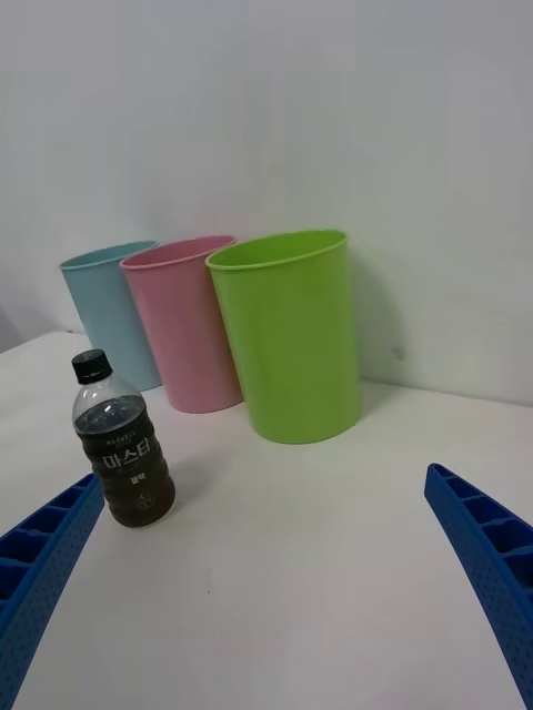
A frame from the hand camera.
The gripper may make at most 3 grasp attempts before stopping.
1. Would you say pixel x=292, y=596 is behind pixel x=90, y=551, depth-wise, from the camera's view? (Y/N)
N.
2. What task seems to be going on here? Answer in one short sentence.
A gripper seems to be about to pick up the bottle, perhaps to put it in one of the bins.
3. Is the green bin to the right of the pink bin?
Yes, it is.
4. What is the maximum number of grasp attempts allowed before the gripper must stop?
3 attempts
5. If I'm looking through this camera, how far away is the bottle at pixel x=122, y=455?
~15.9 in.
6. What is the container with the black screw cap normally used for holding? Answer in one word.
Drinks
